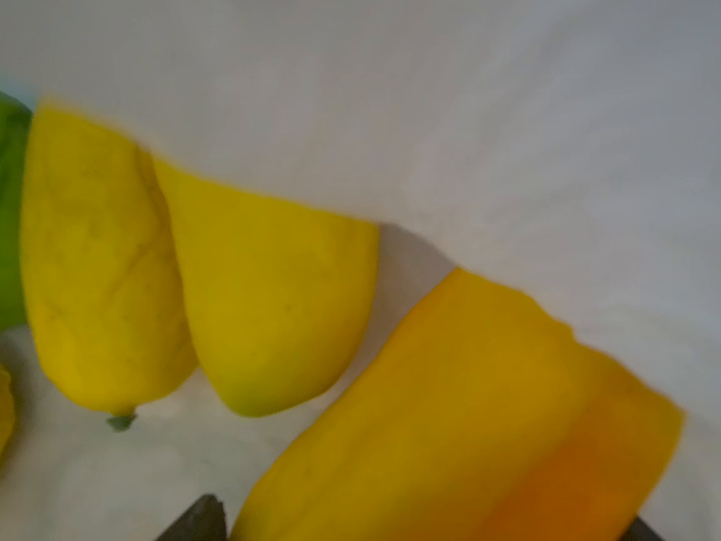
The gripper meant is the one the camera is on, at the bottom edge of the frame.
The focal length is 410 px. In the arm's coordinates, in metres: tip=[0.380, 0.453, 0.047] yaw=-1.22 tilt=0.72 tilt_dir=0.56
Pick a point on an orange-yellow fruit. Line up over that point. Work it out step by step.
Orange-yellow fruit: at (452, 464)
Spot straight below the gripper: (398, 514)
Gap right in the picture ≈ 0.015 m
Gap up in the picture ≈ 0.014 m
Picture right, in the arm's axes = (cos(yaw), sin(yaw)) = (cos(-1.22), sin(-1.22)) = (0.344, -0.939)
Picture up, in the arm's axes = (-sin(yaw), cos(yaw)) = (0.939, 0.344)
Move = gap right × picture right + gap up × picture up = 0.015 × (0.344, -0.939) + 0.014 × (0.939, 0.344) = (0.018, -0.009) m
New position = tip + move = (0.380, 0.453) + (0.018, -0.009) = (0.398, 0.444) m
Distance to move = √(0.018² + (-0.009)²) = 0.02012 m
Lined up before moving (within 0.02 m)? 0.02012 ≥ 0.02, so no
